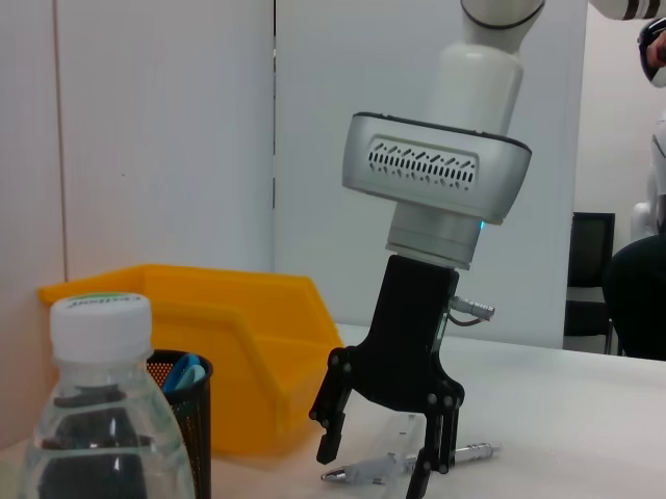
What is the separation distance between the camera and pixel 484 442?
1.707 ft

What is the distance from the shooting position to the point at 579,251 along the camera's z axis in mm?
2612

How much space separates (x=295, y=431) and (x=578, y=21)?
22.56 inches

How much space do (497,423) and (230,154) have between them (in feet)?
1.472

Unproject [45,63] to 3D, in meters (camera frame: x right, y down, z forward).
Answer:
(-0.223, -0.150, 0.511)

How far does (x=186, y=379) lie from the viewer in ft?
1.219

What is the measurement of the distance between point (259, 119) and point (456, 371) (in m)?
0.422

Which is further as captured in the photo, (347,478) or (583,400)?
(583,400)

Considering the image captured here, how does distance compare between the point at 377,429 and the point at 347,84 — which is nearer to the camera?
the point at 377,429

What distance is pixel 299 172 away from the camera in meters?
0.893

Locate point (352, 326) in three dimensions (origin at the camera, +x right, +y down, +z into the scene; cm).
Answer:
(3.7, 10.4, 87.1)

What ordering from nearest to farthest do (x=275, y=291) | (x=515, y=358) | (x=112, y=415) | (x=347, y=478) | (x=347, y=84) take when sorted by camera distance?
1. (x=112, y=415)
2. (x=347, y=478)
3. (x=275, y=291)
4. (x=515, y=358)
5. (x=347, y=84)

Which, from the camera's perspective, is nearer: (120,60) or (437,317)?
(437,317)

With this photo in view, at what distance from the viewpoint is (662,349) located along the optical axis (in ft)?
3.860

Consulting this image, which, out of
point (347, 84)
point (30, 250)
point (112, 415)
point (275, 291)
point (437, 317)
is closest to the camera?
point (112, 415)

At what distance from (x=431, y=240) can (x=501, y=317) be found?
0.487 metres

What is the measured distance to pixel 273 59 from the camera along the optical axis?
0.881m

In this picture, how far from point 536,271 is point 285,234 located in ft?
1.131

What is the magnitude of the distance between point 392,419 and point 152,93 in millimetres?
394

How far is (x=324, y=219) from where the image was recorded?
89.0 cm

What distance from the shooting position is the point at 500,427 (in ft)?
1.801

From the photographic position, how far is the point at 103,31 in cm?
57.0

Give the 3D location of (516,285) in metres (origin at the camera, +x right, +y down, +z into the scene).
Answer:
(0.244, 0.043, 0.813)
